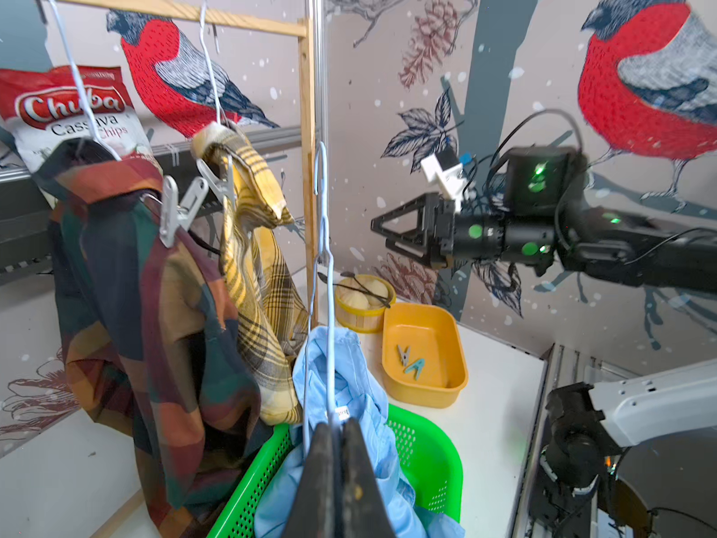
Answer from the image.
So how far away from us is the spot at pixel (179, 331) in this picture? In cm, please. The spot at pixel (179, 331) sits about 21.8 cm away.
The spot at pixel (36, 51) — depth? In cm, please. It's 40.5 cm away.
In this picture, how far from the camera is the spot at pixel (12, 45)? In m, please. Estimated at 0.384 m.
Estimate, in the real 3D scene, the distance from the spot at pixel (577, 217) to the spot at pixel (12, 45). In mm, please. Roughly 774 mm.
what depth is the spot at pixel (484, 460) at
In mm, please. Estimated at 543 mm.
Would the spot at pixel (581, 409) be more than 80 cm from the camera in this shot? No
